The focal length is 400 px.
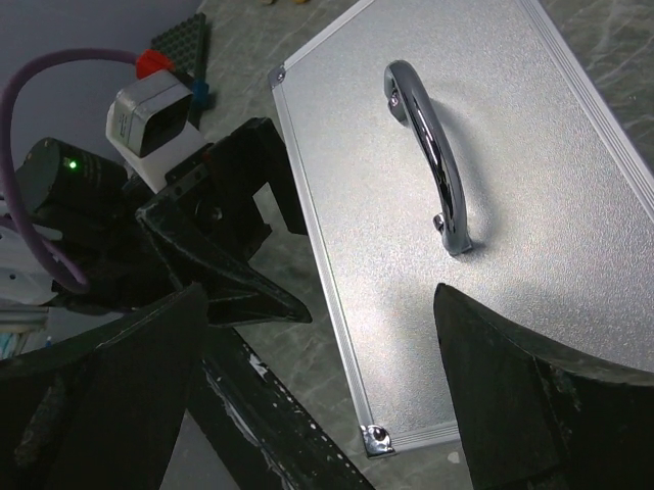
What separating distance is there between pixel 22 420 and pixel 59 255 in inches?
11.66

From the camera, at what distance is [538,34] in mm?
185

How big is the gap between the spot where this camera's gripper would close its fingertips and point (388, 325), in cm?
6.3

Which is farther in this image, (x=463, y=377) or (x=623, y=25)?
(x=623, y=25)

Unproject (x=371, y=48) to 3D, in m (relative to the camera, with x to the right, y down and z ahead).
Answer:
(0.022, -0.115, 0.236)

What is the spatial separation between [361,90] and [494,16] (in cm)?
7.7

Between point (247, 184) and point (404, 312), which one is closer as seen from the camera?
point (404, 312)

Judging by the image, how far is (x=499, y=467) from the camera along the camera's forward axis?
9.0 cm

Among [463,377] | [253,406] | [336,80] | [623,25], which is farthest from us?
[253,406]

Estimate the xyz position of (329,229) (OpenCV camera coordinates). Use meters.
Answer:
(-0.003, -0.008, 0.229)

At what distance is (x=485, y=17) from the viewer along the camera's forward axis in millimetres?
200

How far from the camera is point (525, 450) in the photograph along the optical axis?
0.255 feet

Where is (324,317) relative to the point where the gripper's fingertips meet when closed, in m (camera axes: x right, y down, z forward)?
(-0.005, 0.058, 0.262)

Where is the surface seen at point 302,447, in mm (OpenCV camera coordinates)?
(-31, 203, 396)

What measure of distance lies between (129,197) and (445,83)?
24.3cm

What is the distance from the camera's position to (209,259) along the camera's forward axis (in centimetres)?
24.8

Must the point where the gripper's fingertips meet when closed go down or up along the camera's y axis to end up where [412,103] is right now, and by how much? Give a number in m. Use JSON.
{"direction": "up", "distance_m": 0.077}

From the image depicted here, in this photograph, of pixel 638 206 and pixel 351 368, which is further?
pixel 351 368

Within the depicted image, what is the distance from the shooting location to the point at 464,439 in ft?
0.375

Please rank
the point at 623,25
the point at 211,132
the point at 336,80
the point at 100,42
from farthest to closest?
the point at 100,42
the point at 211,132
the point at 623,25
the point at 336,80

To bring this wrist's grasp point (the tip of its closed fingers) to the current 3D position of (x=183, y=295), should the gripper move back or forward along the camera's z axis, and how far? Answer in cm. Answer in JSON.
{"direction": "back", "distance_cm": 2.2}

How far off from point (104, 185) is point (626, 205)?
314mm

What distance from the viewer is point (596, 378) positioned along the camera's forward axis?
0.064 metres

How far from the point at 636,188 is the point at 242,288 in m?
0.211

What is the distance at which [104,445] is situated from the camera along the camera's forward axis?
0.083 metres

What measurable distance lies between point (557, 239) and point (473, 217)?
0.119 feet

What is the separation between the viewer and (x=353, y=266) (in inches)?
8.49
